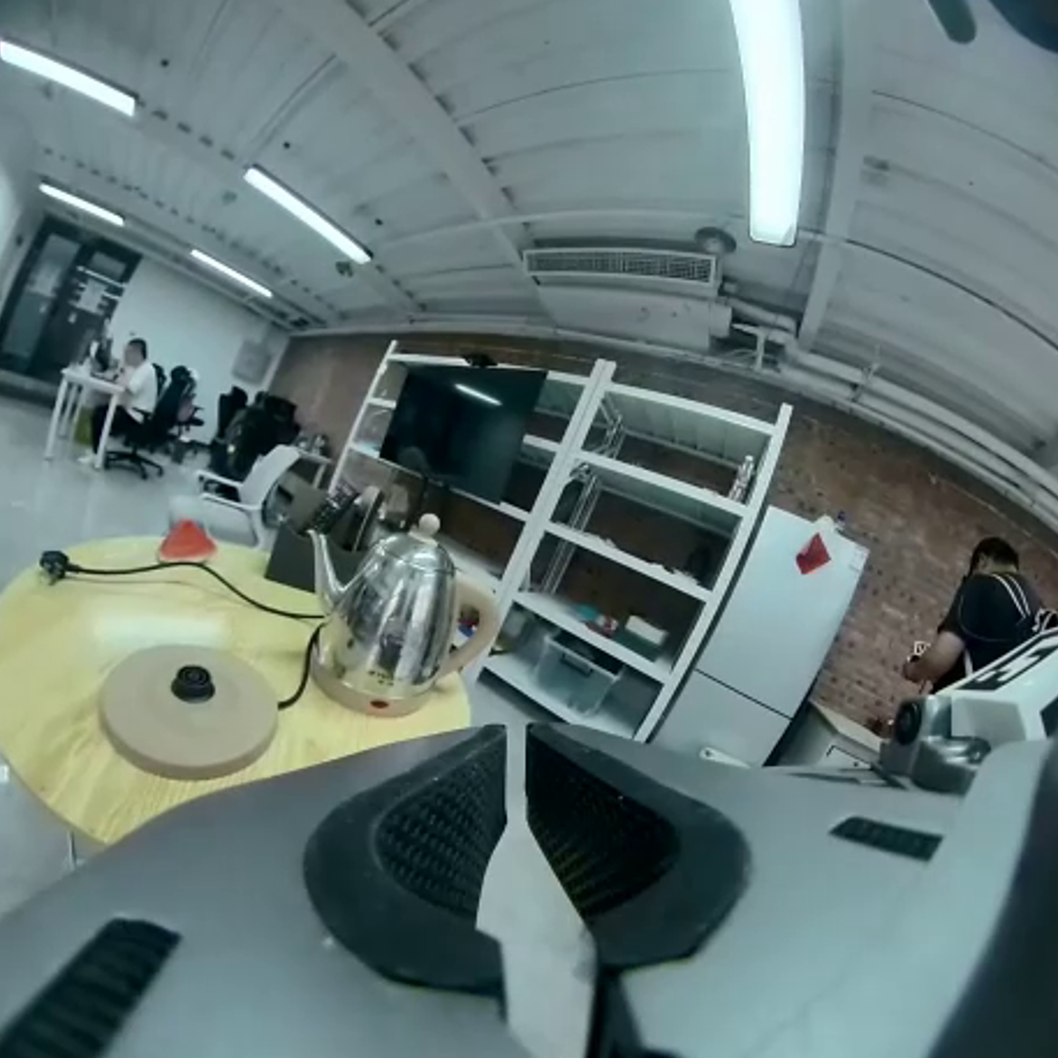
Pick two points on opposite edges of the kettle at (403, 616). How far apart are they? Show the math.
Real size ≈ 20.9 cm
Edges: (320, 630), (494, 602)
Apparent size = √((494 - 320)² + (630 - 602)²) = 176 px
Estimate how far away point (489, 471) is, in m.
1.78
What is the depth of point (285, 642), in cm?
39.1
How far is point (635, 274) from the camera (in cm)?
170.0
